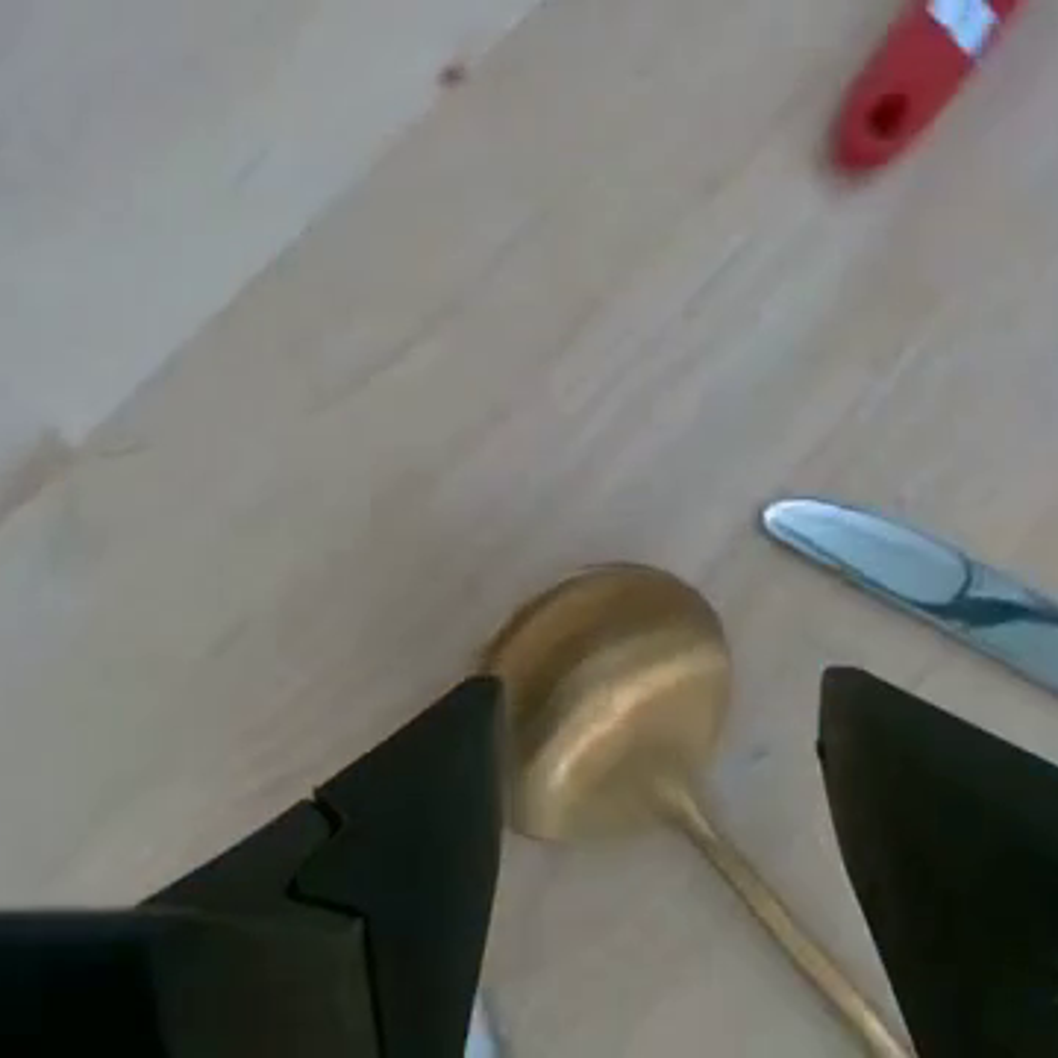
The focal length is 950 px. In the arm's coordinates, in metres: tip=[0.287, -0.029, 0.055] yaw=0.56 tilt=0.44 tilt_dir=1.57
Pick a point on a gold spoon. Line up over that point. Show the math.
Gold spoon: at (618, 700)
Where the gripper would land: (566, 664)
Error right in the image ≈ 0.009 m
Error up in the image ≈ -0.007 m
Image right, in the arm's axes = (cos(yaw), sin(yaw)) = (cos(0.56), sin(0.56)) = (0.847, 0.531)
Image up, in the arm's axes = (-sin(yaw), cos(yaw)) = (-0.531, 0.847)
Move = error right × image right + error up × image up = 0.009 × (0.847, 0.531) + (-0.007) × (-0.531, 0.847) = (0.011, -0.001) m
Target = tip + move = (0.287, -0.029) + (0.011, -0.001) = (0.298, -0.030) m
Length of the move = √(0.011² + (-0.001)²) = 0.011 m
Lined up to begin with (within 0.02 m)? 0.011 < 0.02, so yes
